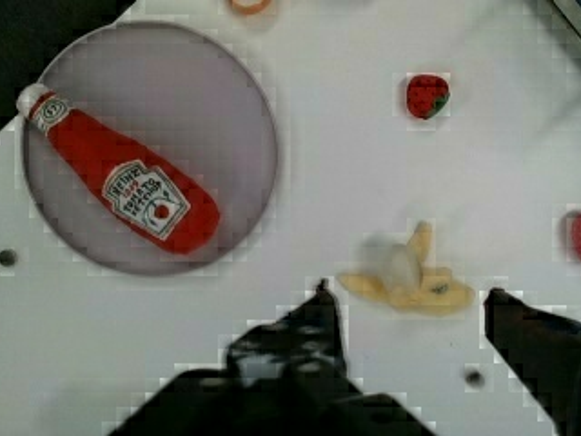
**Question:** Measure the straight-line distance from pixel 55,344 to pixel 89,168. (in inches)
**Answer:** ~7.7 inches

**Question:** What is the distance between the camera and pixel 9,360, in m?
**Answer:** ~0.584 meters

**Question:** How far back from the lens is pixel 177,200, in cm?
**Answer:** ~51.0 centimeters

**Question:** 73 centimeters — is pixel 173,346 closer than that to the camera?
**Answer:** Yes

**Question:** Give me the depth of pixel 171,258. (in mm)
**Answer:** ~569 millimeters

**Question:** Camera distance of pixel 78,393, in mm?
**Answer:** ~582 millimeters

